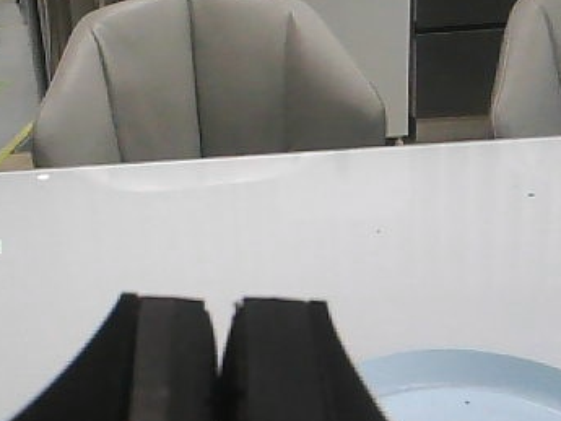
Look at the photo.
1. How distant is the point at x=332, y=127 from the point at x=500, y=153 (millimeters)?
289 mm
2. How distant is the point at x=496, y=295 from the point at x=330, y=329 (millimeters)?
480 mm
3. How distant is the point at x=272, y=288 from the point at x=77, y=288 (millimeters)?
147 mm
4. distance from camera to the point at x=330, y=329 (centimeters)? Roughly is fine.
11 cm
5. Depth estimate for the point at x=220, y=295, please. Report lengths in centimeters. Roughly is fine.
57 cm
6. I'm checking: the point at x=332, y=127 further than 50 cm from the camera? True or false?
True
